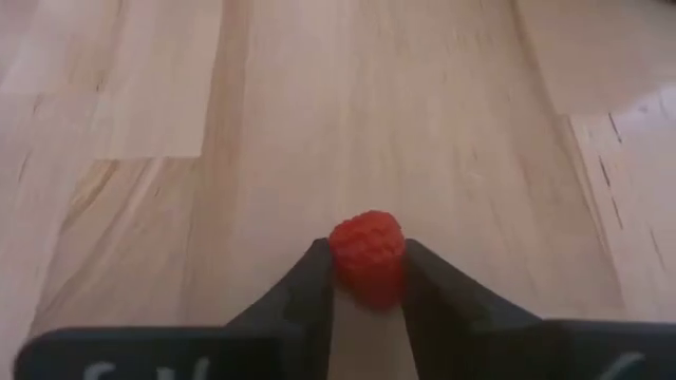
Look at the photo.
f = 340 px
At which pixel can you see a red berry, and how far away, in mm? If it isn't there, say 'absent'. (x=368, y=251), 97 millimetres
